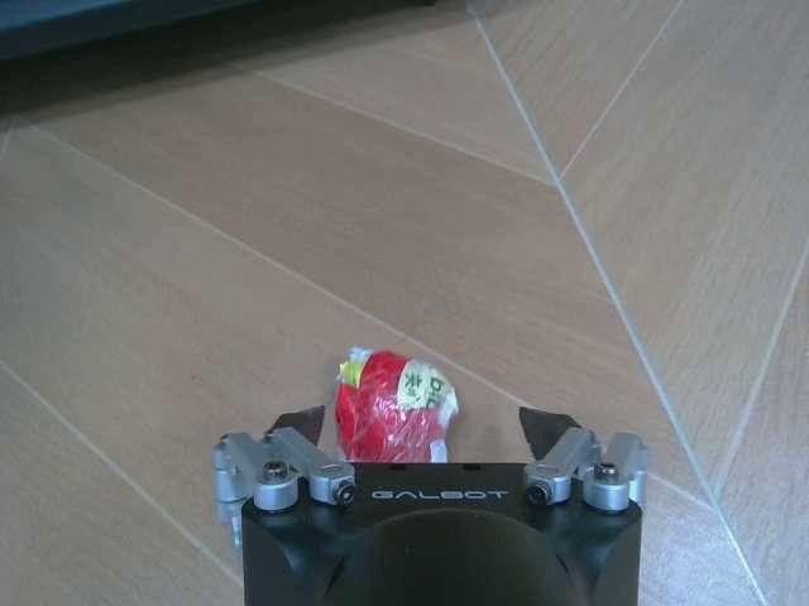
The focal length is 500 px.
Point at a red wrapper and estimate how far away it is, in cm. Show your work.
Position in the image: (393, 404)
Opposite edges: (335, 403), (458, 409)
Apparent size = sqrt((458 - 335)^2 + (409 - 403)^2) = 123 px
Actual size ≈ 5.5 cm
Distance from the camera = focal length * actual size / apparent size = 500 * 5.5 / 123 = 22.4 cm
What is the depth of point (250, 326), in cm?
28.0
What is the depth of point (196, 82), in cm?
39.9
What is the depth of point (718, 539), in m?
0.205
